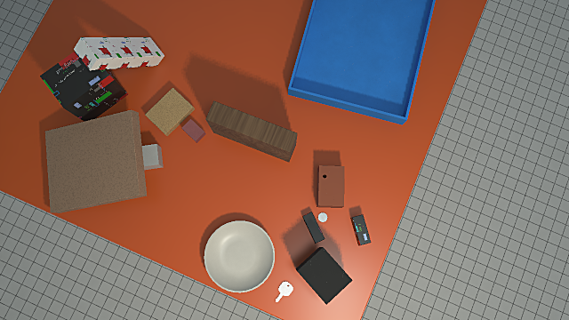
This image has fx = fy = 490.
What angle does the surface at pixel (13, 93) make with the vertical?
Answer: Approximately 90°
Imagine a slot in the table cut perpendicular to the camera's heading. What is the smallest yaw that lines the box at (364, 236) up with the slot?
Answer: Approximately 75°
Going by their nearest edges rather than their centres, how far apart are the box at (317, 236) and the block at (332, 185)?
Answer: Approximately 0.6 inches
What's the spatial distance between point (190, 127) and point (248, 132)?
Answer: Approximately 6.5 inches
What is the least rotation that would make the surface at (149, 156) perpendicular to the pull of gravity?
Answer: Approximately 0°
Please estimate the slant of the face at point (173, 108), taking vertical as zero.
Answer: Approximately 90°
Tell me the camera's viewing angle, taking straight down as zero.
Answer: Approximately 10°
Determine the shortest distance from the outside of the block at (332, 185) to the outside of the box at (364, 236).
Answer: Approximately 1.1 inches
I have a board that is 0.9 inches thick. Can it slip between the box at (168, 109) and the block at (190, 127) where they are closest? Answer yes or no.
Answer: No
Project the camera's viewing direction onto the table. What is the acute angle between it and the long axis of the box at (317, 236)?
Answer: Approximately 27°
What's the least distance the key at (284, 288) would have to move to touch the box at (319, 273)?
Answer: Approximately 1.1 inches
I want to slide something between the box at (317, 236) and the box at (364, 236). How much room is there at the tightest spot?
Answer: Approximately 2.5 inches
